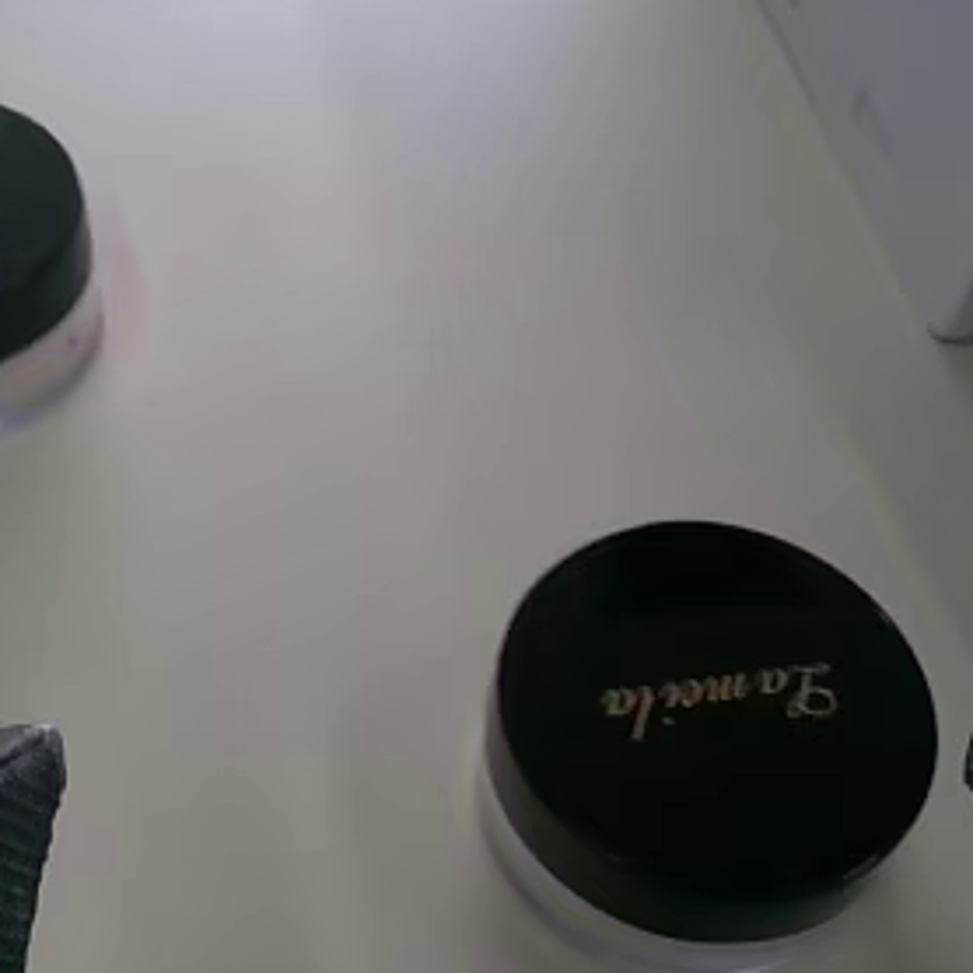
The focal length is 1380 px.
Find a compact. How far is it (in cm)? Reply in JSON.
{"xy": [712, 715], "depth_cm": 15.3}
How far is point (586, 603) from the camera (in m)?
0.162
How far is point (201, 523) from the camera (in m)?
0.200
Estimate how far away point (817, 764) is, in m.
0.149
